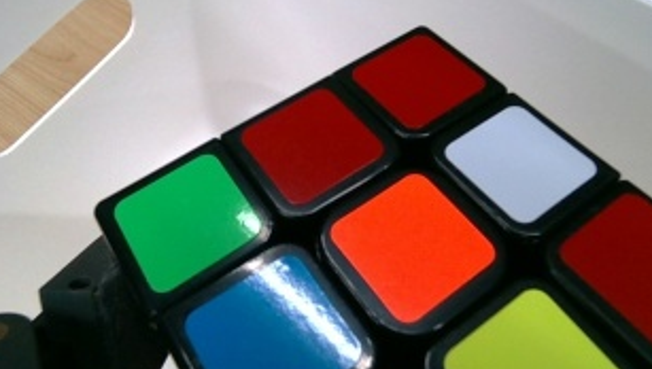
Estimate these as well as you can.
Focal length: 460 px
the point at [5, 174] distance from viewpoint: 7 inches.
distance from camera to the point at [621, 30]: 5 inches.
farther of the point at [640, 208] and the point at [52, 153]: The point at [52, 153].
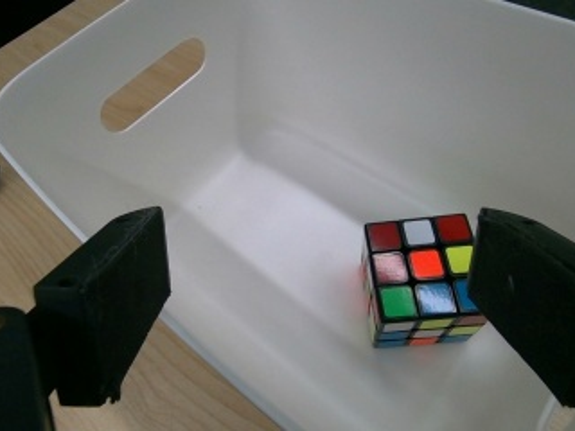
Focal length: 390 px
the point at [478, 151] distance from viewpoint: 9 inches.
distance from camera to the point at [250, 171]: 13 inches.
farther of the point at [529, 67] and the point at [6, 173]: The point at [6, 173].
